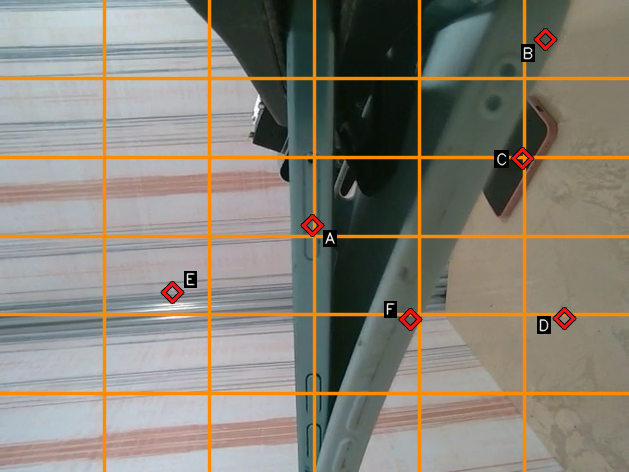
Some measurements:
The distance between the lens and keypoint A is 7.6 cm.
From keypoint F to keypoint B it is 5.0 cm.
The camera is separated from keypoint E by 76.9 cm.
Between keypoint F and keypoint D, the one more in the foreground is keypoint F.
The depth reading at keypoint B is 5.6 cm.
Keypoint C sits 45.9 cm from the camera.
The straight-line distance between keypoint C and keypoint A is 46.6 cm.
